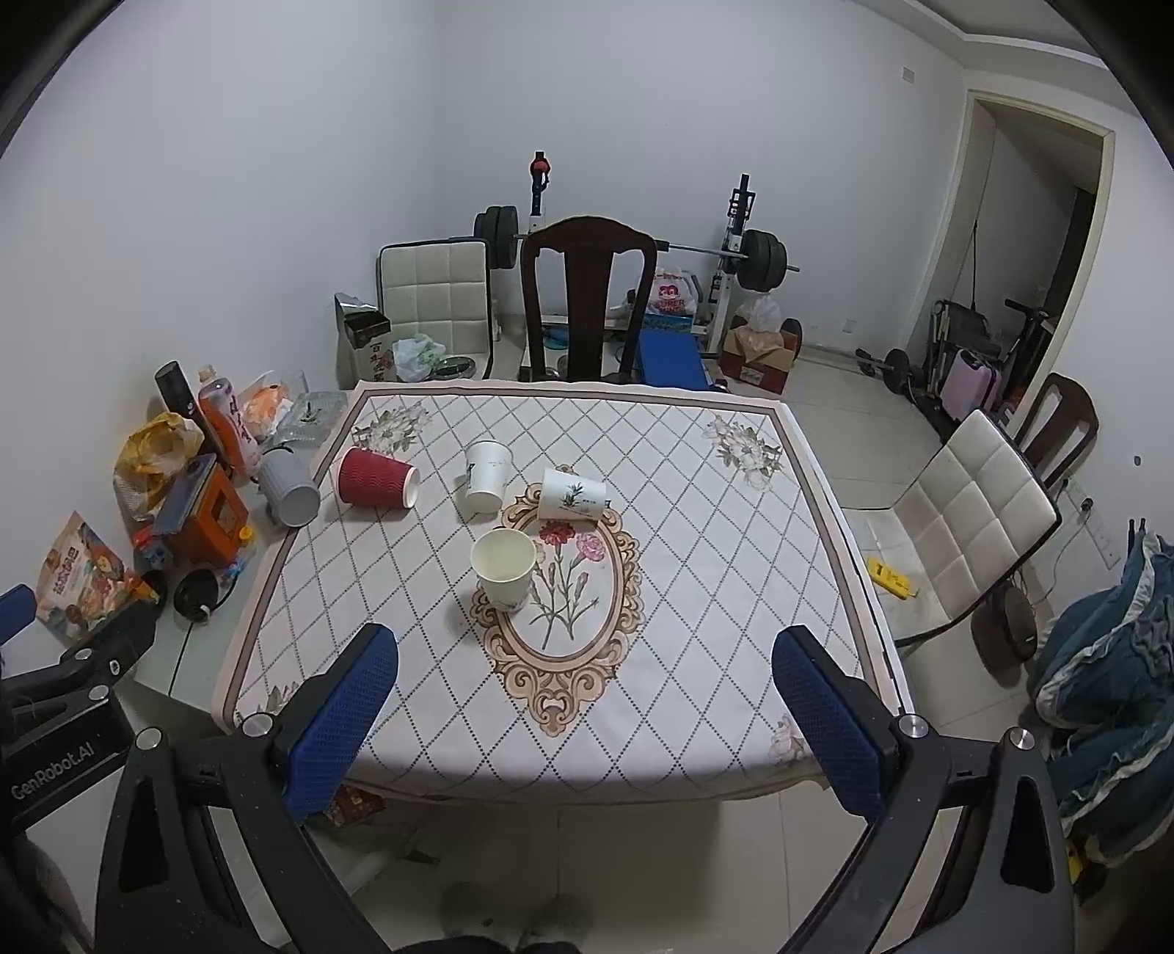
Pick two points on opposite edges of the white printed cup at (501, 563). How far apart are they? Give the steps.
Real span ≈ 9.2 cm
Endpoints: (493, 604), (509, 528)
Span in the image = √((509 − 493)² + (604 − 528)²) = 78 px
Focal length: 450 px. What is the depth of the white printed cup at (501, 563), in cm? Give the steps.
Depth = focal length × real span / span in the image = 450 × 9.2 / 78 = 53.1 cm
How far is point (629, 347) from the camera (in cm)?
149.8
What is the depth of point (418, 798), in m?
0.46
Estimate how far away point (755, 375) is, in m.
2.27
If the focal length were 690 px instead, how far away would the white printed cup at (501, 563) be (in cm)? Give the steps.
Depth = focal length × real span / span in the image = 690 × 9.2 / 78 = 81.4 cm
